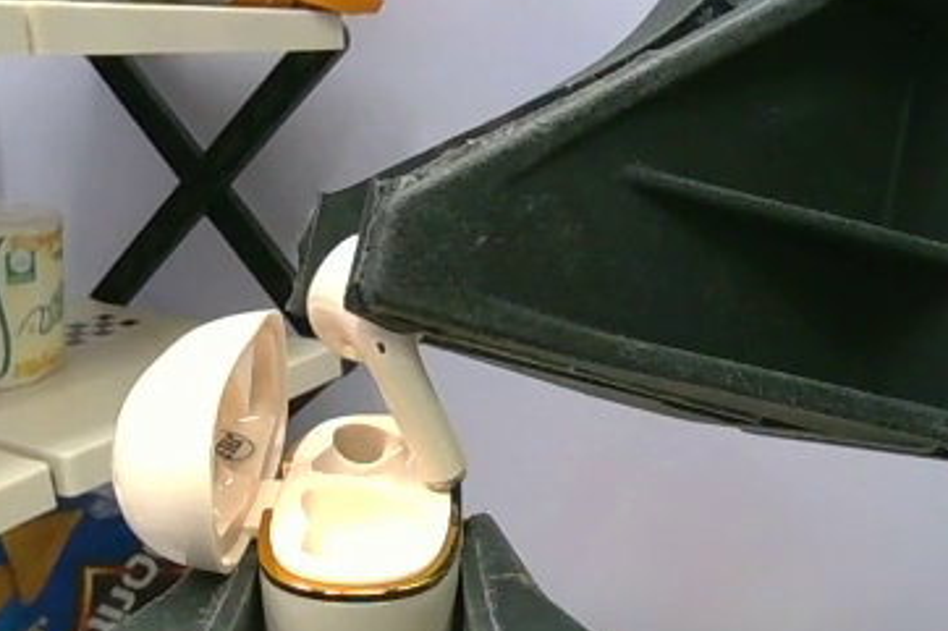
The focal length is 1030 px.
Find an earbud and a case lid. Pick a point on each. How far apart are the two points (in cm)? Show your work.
Earbud: pixel (391, 357), depth ≈ 11.8 cm
Case lid: pixel (205, 417), depth ≈ 10.8 cm
Gap across the image ≈ 2.1 cm
Depth gap = 11.8 - 10.8 = 1.0 cm
Total distance = √(gap across the image² + depth gap²) = √(2.1² + 1.0²) = 2.3 cm
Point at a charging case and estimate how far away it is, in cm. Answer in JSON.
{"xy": [357, 540], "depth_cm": 11.4}
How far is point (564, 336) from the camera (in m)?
0.120
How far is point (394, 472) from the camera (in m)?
0.124
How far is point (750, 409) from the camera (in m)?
0.136
